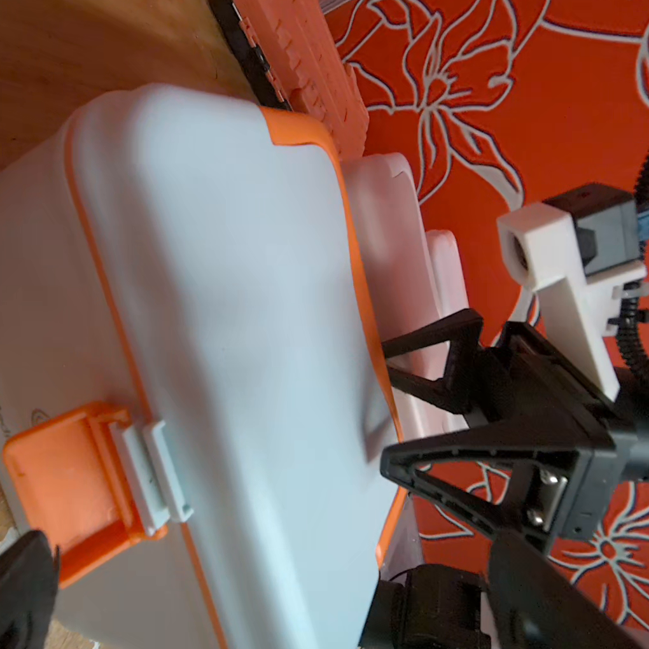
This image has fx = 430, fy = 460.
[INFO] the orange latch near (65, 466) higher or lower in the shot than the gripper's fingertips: higher
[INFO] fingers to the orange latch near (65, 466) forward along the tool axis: 3.6 cm
